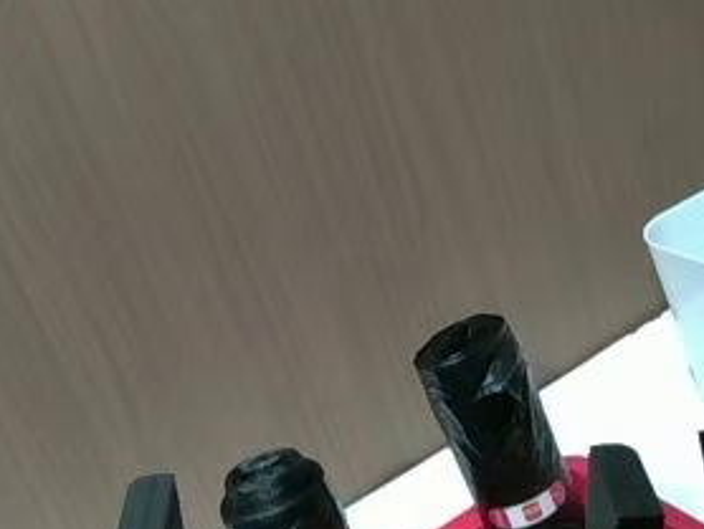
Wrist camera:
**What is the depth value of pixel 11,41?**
0.485 meters

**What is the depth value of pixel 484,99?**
0.614 meters

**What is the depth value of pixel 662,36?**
0.667 meters

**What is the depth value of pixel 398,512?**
0.614 meters

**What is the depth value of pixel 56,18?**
0.492 meters

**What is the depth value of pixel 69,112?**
0.505 meters

